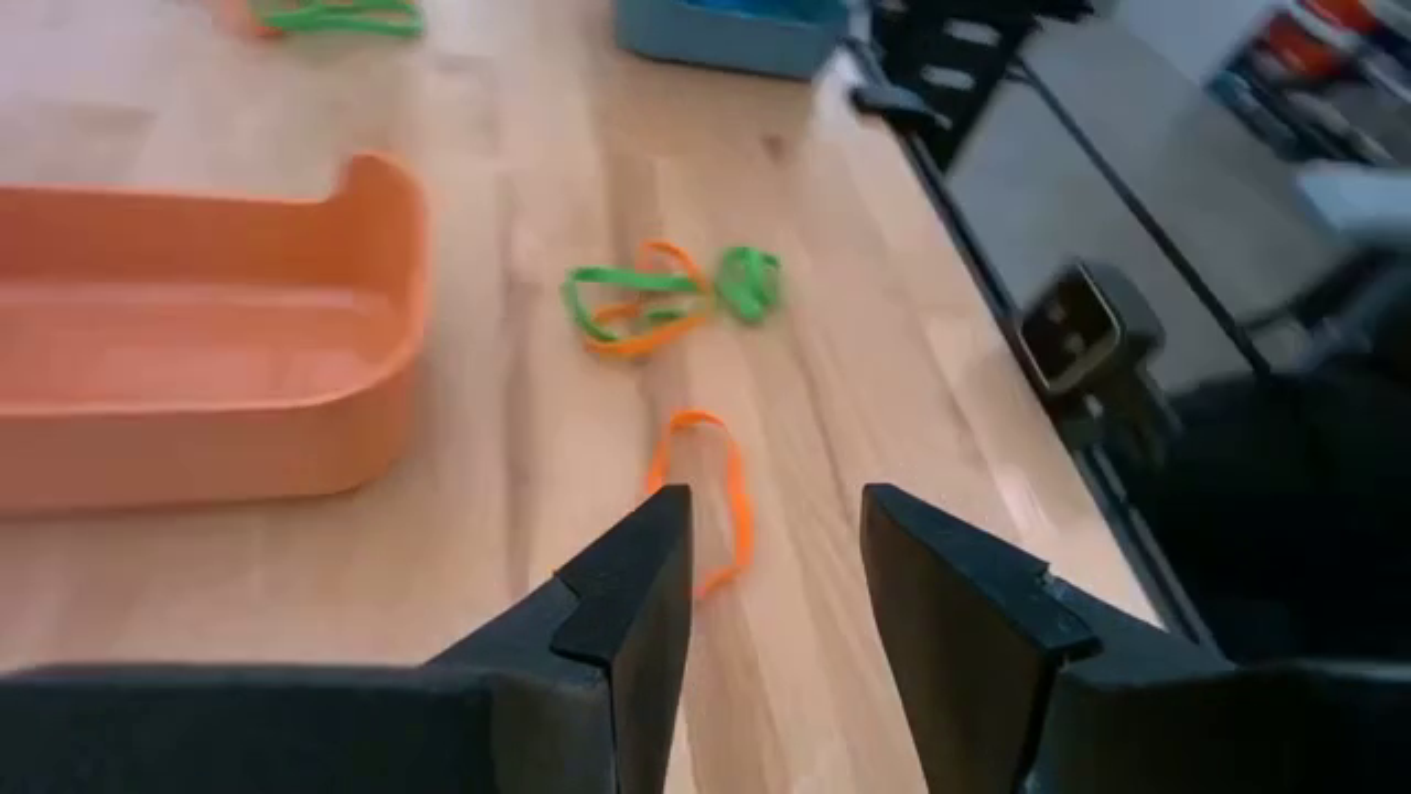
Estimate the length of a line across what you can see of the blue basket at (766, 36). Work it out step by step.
Real size ≈ 12.9 cm
Edge pixels: (618, 39), (836, 39)
Size in the image = 836 − 618 = 218 px
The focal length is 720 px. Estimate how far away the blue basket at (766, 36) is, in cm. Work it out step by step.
Distance = focal length × real size ÷ size in the image = 720 × 12.9 ÷ 218 = 42.6 cm
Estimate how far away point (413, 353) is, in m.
0.185
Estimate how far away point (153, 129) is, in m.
0.290
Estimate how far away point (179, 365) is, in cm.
22.6
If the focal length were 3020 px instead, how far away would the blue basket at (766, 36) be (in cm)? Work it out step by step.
Distance = focal length × real size ÷ size in the image = 3020 × 12.9 ÷ 218 = 178.7 cm
